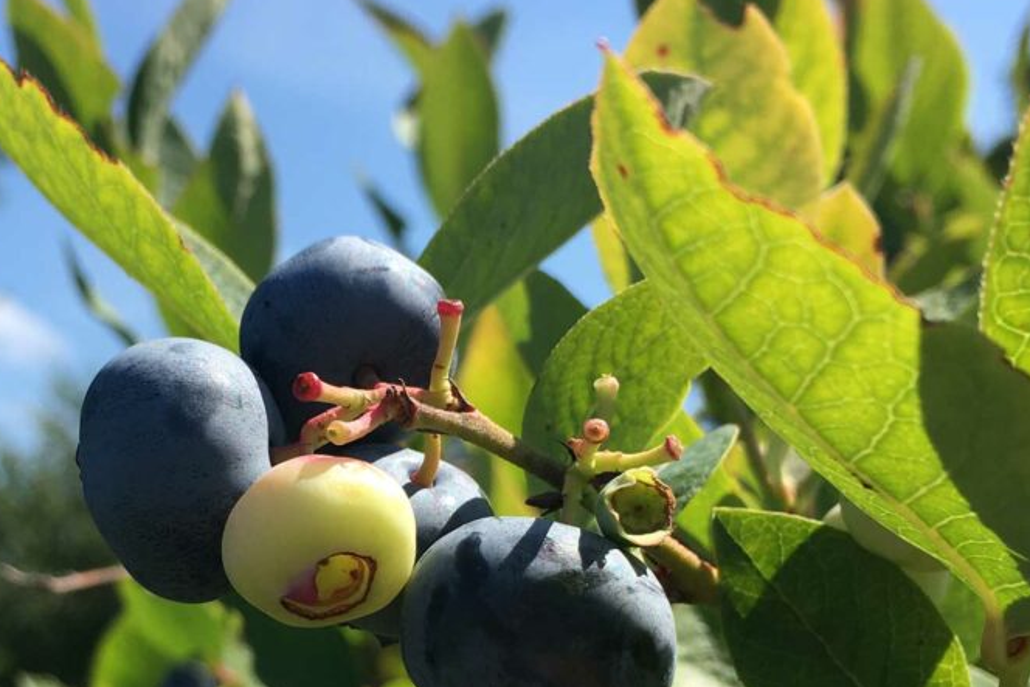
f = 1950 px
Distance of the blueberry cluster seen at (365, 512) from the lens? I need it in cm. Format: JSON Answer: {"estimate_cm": 11.1}
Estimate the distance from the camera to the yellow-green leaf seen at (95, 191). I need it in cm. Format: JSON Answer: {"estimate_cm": 12.2}
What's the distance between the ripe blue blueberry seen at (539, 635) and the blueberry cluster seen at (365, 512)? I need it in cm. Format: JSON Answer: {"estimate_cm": 1.2}
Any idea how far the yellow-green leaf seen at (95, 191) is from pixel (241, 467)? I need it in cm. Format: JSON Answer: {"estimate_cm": 2.0}
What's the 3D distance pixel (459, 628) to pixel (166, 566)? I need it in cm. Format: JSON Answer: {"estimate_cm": 1.9}
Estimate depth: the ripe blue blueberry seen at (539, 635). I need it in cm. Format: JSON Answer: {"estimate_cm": 11.0}
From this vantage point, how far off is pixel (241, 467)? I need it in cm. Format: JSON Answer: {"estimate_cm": 11.8}
